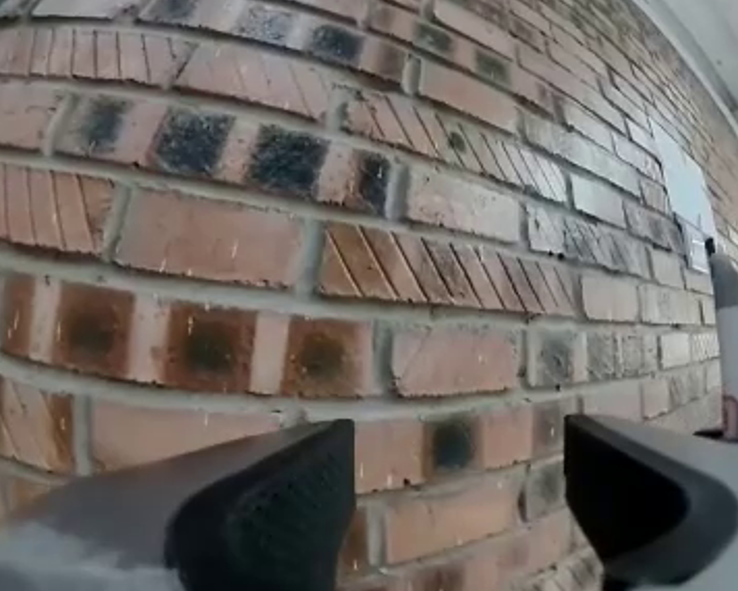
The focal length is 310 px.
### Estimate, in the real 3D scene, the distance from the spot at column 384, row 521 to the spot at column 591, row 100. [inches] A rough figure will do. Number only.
21

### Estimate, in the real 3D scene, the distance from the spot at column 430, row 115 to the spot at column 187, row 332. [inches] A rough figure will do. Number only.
9

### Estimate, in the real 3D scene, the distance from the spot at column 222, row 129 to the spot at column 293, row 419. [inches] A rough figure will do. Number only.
7

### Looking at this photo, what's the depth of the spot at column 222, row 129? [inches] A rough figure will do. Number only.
8

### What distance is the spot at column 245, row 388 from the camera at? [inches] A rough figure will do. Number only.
7

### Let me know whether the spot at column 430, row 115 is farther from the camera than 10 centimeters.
yes

